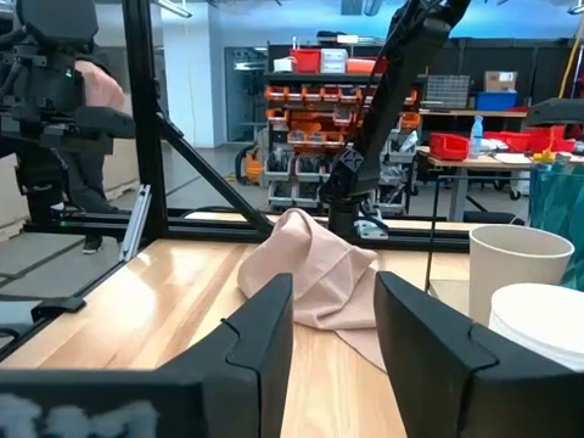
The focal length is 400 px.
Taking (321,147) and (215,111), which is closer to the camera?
(321,147)

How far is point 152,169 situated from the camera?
2.356ft

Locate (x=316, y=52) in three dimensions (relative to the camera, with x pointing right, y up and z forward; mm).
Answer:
(140, 936, 2209)

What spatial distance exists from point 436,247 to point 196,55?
5069 millimetres

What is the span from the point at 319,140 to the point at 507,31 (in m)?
3.17

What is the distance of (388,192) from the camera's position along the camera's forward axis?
7.479ft

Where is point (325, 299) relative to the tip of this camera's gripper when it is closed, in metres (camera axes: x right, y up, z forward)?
(0.030, -0.081, 0.378)

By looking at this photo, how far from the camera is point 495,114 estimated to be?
3380 mm

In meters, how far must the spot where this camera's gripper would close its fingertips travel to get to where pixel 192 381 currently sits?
0.08

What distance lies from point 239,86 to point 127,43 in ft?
15.46

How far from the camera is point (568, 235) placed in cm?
36.5

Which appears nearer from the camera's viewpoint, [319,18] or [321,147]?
[321,147]

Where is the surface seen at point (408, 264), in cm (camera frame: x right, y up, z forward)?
(19.3, -7.6, 65.1)

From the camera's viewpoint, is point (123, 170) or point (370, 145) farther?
point (123, 170)

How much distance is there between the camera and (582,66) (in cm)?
349.1

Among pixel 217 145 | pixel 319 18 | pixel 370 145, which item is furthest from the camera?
pixel 217 145

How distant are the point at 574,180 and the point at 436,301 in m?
0.36

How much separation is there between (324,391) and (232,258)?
339mm

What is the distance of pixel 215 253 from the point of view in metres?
0.69

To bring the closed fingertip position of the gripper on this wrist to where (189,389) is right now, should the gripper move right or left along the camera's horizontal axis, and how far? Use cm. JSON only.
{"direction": "left", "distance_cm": 2.0}

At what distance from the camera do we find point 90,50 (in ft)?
1.24

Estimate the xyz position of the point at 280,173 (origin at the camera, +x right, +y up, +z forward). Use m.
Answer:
(-0.070, 0.274, 2.362)

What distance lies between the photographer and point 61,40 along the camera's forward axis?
346 mm

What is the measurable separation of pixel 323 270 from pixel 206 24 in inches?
206.44

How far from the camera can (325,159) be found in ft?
7.71

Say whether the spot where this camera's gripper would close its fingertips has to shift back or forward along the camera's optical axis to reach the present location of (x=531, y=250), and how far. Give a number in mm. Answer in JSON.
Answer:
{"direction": "forward", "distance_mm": 247}

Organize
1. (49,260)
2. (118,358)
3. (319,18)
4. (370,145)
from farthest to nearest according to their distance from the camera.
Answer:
(319,18)
(49,260)
(370,145)
(118,358)
